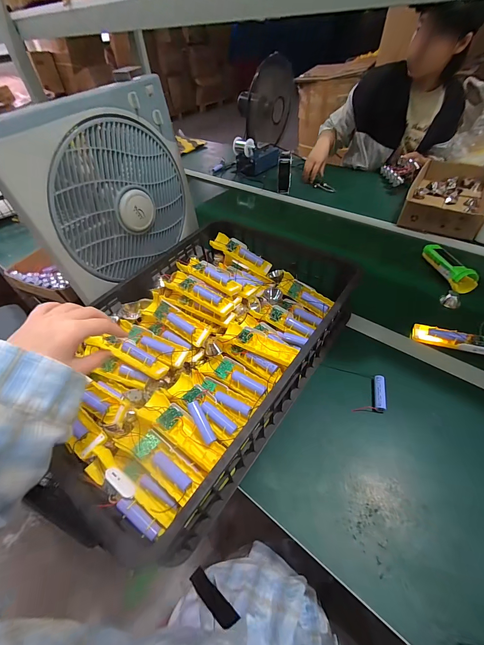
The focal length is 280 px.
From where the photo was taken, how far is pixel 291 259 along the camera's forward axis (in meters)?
0.665

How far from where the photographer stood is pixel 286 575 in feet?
1.455

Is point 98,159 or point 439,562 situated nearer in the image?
point 439,562

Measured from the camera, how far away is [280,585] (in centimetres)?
42.3

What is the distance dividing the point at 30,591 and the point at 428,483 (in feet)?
4.222

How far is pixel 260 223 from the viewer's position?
137.2 cm

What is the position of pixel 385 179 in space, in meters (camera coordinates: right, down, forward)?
(0.578, -0.575, 1.116)

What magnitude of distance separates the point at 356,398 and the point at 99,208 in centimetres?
61.0

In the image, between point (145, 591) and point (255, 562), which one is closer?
point (255, 562)

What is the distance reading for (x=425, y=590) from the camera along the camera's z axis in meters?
0.353

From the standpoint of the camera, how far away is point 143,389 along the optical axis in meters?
0.490

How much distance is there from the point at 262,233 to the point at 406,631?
0.702 m

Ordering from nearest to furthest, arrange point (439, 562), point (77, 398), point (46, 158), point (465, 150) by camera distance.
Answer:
point (77, 398) < point (439, 562) < point (46, 158) < point (465, 150)

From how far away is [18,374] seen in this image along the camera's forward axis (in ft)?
0.764

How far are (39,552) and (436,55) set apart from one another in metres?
2.162

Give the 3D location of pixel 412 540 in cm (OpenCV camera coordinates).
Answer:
(23.4, 30.0, 38.1)

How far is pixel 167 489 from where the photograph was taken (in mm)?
375

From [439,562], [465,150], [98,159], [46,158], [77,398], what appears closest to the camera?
[77,398]

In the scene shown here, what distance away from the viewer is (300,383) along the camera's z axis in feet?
1.733

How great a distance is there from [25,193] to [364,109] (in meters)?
1.242

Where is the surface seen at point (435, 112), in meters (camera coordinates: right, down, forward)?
(0.735, -0.796, 1.051)

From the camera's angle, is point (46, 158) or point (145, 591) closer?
point (46, 158)

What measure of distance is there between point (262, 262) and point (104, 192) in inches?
14.38
